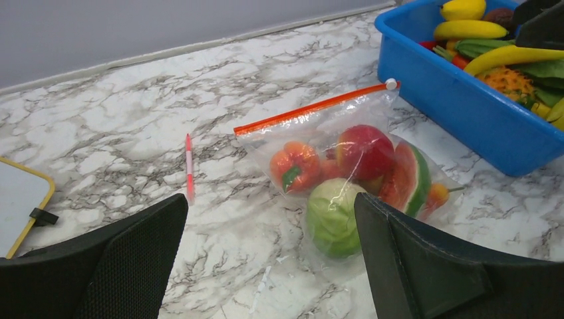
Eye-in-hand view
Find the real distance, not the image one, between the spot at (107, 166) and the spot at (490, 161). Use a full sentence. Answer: The direct distance between the spot at (107, 166) and the spot at (490, 161) works out to 65.1 centimetres.
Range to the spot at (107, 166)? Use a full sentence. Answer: In camera coordinates, the spot at (107, 166) has a depth of 47.6 centimetres.
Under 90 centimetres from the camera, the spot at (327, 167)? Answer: yes
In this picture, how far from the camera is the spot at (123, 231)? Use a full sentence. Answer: The distance between the lens and the spot at (123, 231) is 9.2 centimetres.
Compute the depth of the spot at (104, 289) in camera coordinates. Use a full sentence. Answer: The camera is separated from the spot at (104, 289) by 8.0 centimetres.
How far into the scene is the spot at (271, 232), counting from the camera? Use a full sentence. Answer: Seen from the camera, the spot at (271, 232) lies at a depth of 41.6 centimetres.
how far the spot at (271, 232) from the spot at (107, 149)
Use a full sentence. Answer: The straight-line distance between the spot at (271, 232) and the spot at (107, 149) is 32.6 centimetres.
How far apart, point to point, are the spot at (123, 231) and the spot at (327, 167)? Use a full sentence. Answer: In the real scene, the spot at (123, 231) and the spot at (327, 167) are separated by 30.7 centimetres, point to point.
